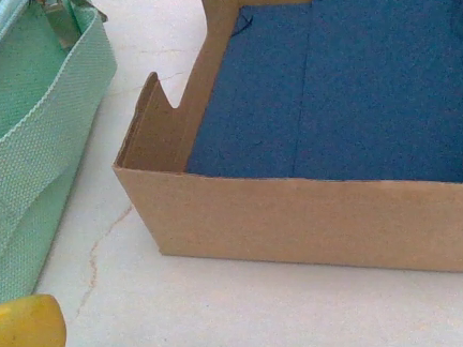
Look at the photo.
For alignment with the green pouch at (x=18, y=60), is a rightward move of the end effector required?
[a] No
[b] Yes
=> a
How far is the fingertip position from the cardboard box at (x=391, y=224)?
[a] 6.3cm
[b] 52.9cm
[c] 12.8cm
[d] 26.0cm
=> a
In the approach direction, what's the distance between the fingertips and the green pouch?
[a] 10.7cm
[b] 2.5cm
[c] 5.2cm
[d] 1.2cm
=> a
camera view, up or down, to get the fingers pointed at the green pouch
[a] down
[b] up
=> b
